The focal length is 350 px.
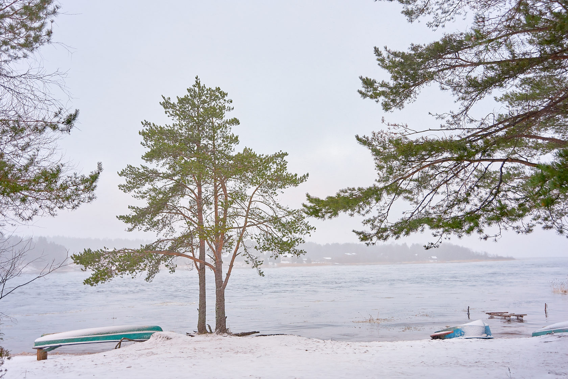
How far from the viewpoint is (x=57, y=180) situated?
17.5ft

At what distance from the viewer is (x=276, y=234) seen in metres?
12.9

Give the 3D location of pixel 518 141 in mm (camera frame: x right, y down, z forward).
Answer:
(4490, -921, 6777)

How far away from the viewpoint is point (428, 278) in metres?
66.9

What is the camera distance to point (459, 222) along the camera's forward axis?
5.96 m

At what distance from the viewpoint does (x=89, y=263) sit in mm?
11414

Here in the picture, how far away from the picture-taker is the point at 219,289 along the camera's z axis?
13.7 meters

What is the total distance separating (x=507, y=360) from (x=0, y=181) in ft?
32.7

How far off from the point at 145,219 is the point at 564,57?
12.6 metres

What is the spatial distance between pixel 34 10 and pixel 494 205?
8391 millimetres

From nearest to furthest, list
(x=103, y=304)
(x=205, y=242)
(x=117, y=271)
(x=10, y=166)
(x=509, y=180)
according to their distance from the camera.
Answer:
(x=10, y=166)
(x=509, y=180)
(x=117, y=271)
(x=205, y=242)
(x=103, y=304)

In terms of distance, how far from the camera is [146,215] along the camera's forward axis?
42.8 ft

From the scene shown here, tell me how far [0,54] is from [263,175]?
8.12m

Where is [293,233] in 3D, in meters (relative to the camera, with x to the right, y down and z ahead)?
(0.35, 1.58, 12.73)

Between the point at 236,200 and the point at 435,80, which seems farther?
the point at 236,200

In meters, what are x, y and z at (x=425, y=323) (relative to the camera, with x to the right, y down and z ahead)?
(8.48, 8.02, 21.23)

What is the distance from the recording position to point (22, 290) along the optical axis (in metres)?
57.6

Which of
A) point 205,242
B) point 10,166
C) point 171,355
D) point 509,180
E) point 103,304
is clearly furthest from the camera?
point 103,304

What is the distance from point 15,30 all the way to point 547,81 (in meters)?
9.57

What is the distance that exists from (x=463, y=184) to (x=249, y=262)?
8.78 metres

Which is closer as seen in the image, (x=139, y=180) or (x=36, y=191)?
(x=36, y=191)

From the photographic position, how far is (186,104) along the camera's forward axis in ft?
45.5

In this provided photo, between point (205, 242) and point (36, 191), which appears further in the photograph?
point (205, 242)
